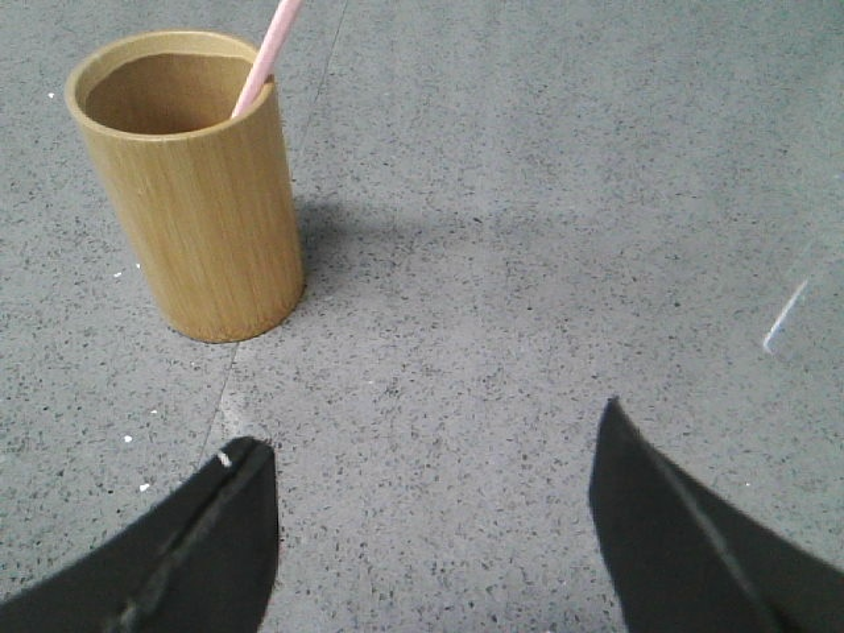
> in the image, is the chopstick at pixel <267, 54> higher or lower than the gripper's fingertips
higher
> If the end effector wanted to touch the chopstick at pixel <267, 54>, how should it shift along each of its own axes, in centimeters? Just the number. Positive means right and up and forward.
[-6.4, +7.1, +17.9]
